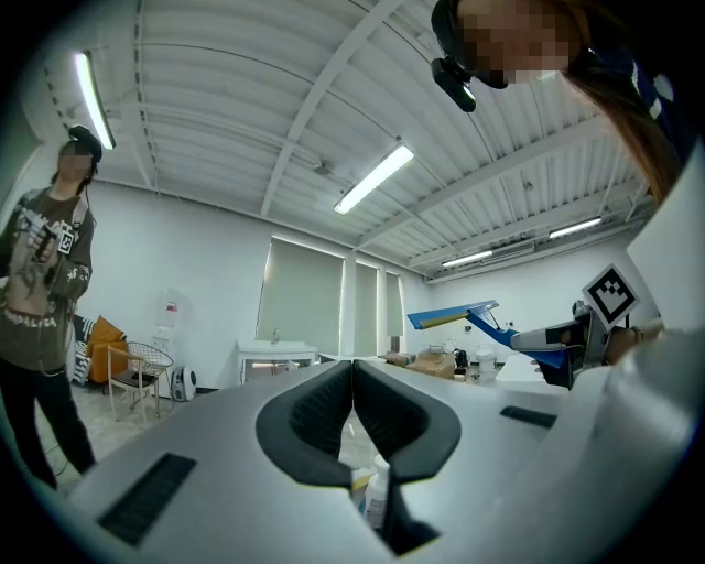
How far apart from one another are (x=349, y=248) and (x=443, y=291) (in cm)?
358.5

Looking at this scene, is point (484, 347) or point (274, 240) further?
point (484, 347)

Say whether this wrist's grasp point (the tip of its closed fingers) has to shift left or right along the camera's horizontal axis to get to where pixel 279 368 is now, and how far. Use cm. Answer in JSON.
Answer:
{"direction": "left", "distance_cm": 119.4}

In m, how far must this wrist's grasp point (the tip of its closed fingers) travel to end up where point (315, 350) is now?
2.575

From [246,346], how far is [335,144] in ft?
9.163

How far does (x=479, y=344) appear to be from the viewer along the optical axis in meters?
4.055

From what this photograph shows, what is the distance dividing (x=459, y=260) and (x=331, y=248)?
3.195m

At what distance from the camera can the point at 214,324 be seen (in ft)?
6.838

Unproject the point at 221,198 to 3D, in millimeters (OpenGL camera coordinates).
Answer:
(-2175, 1345, -2232)

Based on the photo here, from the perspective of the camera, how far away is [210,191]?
211.8 cm

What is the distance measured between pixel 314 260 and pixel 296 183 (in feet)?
5.323

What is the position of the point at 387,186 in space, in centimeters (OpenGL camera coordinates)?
(53.0, 137.6, -228.1)

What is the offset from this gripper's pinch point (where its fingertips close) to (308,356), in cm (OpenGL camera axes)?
(-63.5, -109.1, -217.8)

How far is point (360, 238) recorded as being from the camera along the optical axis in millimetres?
3704

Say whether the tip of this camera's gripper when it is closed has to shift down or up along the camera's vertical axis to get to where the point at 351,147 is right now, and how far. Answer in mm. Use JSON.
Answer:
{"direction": "up", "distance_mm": 1614}

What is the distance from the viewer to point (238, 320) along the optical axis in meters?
2.343

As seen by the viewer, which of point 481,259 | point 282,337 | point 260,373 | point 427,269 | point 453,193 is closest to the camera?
point 453,193

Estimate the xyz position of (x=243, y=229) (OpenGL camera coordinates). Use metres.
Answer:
(-1.931, 0.883, -2.637)

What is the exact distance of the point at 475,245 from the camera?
3.306 m

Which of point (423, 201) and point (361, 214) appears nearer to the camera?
point (423, 201)

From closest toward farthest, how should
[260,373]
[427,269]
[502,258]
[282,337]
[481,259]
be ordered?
[260,373] < [282,337] < [502,258] < [481,259] < [427,269]

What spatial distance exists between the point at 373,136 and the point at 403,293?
420.3 cm

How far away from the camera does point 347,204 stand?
6.990ft

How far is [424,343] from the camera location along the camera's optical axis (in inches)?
198.41

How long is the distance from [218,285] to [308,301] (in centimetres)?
163.6

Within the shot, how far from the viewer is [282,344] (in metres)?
2.554
